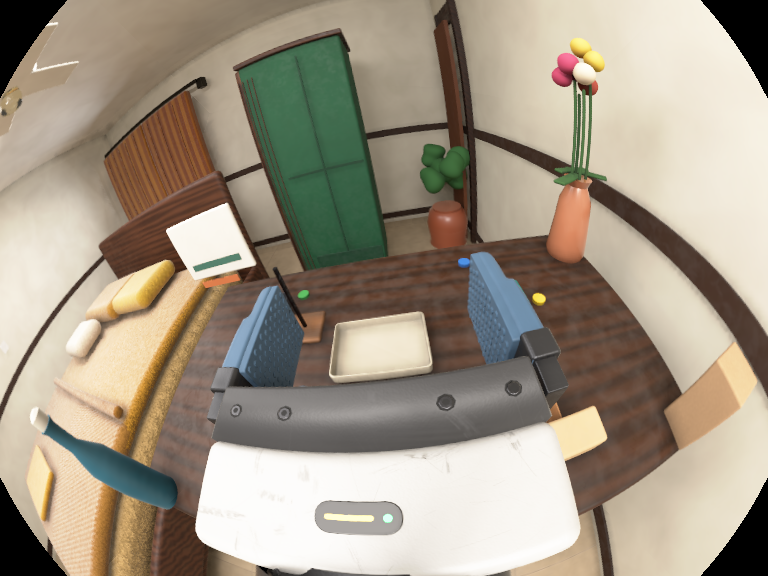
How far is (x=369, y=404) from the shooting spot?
61 millimetres

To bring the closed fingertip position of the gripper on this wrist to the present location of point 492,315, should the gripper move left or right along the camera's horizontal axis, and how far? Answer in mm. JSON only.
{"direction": "right", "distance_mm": 46}

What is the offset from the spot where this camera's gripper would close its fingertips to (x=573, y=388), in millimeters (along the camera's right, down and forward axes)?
(324, 164, 199)

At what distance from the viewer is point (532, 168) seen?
3.368ft

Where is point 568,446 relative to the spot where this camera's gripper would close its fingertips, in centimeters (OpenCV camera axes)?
(24.4, 20.1, 9.9)

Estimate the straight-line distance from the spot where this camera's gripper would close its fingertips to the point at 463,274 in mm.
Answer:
515

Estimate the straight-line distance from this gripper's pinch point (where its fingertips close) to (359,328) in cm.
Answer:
40.7

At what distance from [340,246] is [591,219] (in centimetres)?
169.9

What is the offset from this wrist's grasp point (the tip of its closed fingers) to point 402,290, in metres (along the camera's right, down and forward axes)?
(0.047, 0.001, 0.470)

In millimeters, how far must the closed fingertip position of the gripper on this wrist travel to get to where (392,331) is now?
386

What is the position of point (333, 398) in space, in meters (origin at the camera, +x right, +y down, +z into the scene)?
(-0.013, 0.030, 0.064)

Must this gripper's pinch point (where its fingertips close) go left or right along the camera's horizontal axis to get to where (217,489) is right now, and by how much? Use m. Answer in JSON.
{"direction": "left", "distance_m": 0.040}

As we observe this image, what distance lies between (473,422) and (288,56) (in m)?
1.885

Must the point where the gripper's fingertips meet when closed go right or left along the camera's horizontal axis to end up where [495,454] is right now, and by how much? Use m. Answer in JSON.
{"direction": "right", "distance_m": 0.028}

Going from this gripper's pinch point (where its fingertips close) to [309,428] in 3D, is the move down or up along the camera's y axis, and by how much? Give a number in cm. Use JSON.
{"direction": "down", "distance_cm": 3.1}

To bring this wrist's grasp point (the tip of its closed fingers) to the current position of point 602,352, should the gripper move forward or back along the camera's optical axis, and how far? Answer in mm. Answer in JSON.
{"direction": "forward", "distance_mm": 227}

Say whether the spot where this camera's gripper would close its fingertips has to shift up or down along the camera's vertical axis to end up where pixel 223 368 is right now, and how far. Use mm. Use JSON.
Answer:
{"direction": "down", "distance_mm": 26}

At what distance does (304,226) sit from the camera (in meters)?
1.869

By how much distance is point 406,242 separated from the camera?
8.177ft

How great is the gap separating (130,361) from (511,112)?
7.814ft
